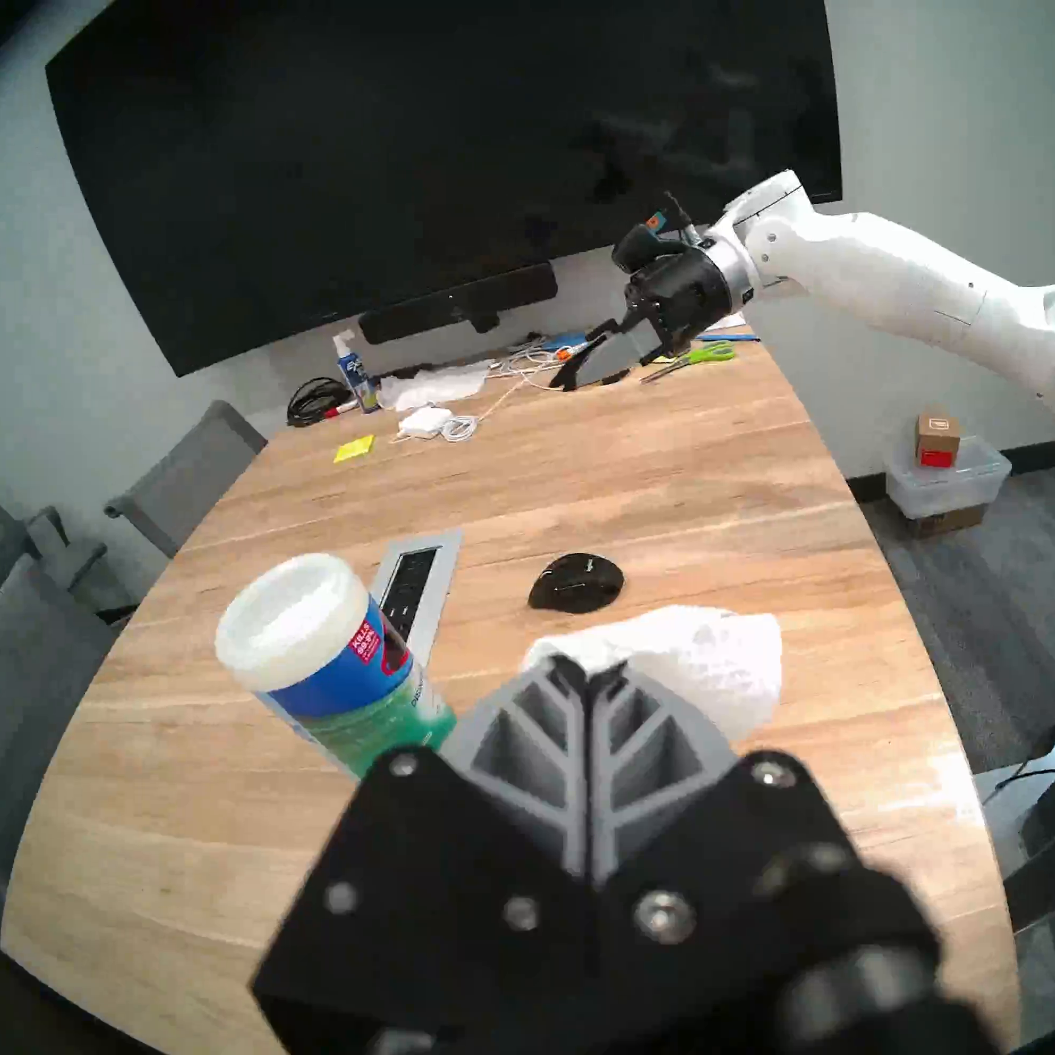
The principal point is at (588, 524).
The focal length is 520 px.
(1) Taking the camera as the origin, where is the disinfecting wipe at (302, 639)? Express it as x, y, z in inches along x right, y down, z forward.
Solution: [-7.1, 2.9, 12.3]
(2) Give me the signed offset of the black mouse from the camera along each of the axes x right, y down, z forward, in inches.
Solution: [-0.5, 2.3, 21.6]
